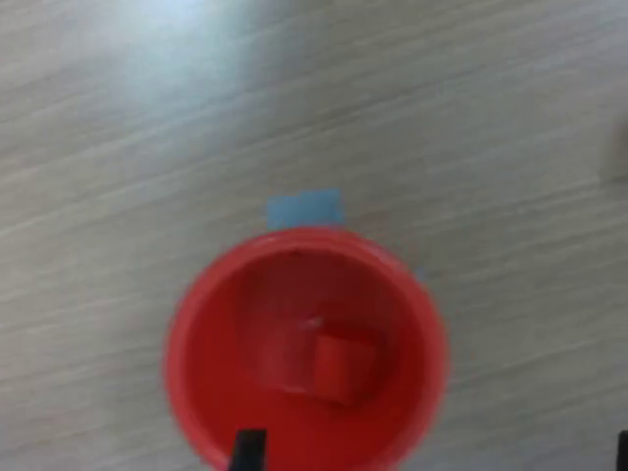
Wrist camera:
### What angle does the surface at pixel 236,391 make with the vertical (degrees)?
Approx. 5°

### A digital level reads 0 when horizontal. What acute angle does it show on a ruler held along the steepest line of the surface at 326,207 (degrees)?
Approx. 0°

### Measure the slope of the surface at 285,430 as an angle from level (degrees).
Approx. 88°

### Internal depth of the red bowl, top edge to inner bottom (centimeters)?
Approx. 7 centimeters

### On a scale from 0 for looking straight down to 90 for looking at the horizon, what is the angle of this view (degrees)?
Approx. 10°

